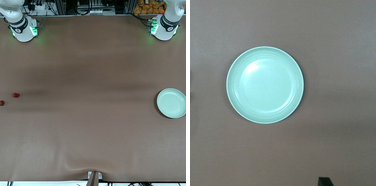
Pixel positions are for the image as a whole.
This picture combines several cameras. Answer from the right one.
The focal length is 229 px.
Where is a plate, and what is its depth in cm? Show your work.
Pixel: (265, 85)
Edge pixels: (226, 85), (303, 85)
Apparent size = 303 - 226 = 77 px
Physical size: about 20.0 cm
Depth = focal length * physical size / apparent size = 229 * 20.0 / 77 = 59.5 cm
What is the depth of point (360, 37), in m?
0.583
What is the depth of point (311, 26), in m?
0.582
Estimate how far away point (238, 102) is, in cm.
60.3
